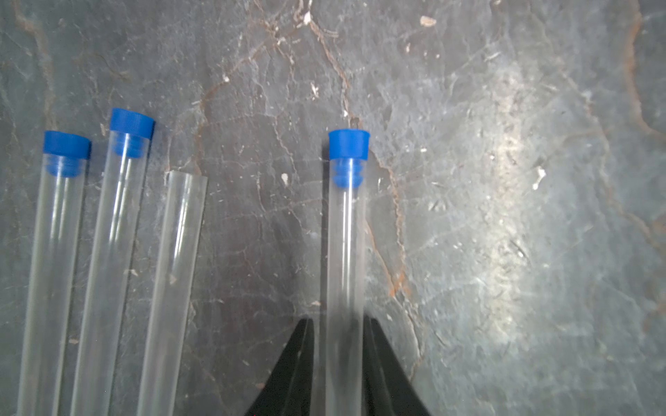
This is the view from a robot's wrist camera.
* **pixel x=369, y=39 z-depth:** 10.3 centimetres
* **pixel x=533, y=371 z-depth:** 8.6 centimetres
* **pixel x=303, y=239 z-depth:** 10.5 centimetres
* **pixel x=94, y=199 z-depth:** 12.8 centimetres
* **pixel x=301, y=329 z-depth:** 8.6 centimetres
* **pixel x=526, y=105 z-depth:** 9.0 centimetres
